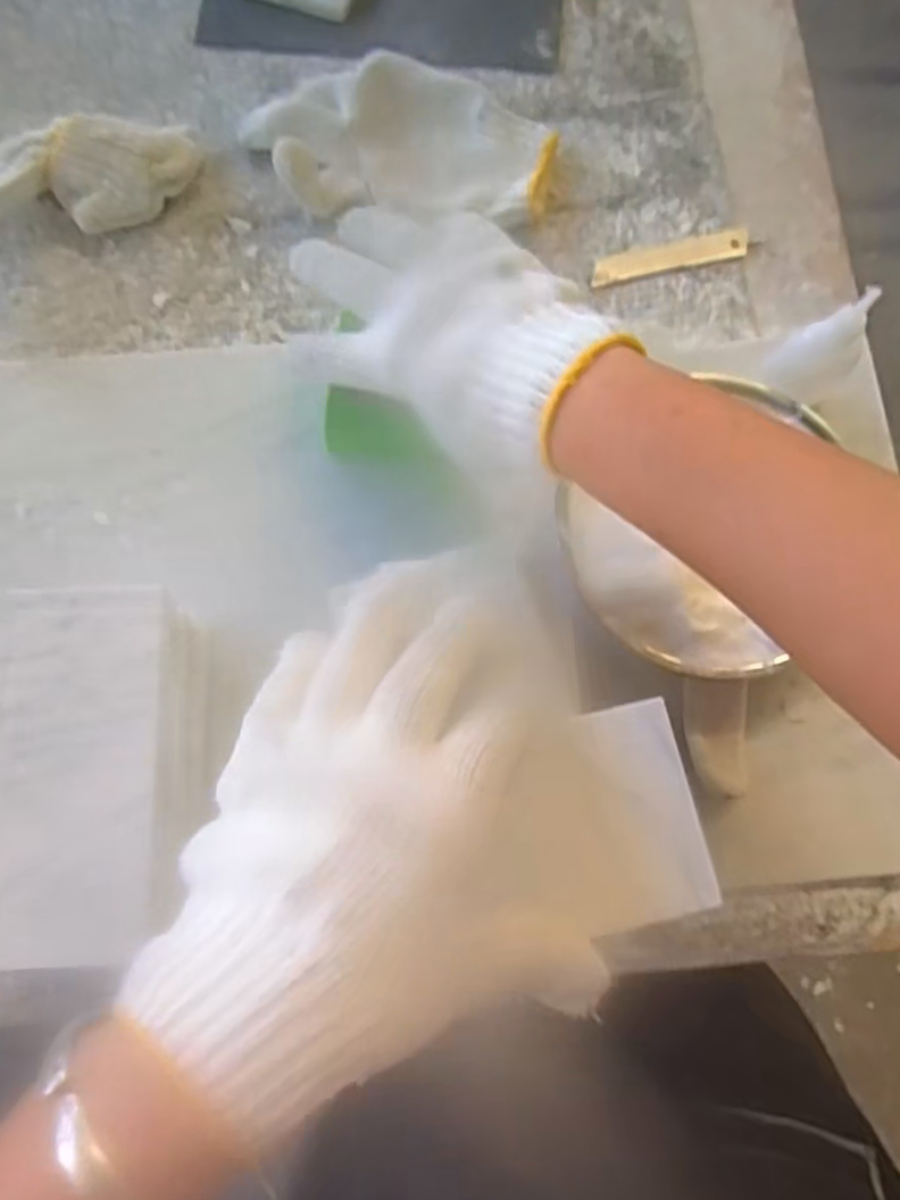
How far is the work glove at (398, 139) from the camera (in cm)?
48.2
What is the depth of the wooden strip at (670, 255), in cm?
48.3
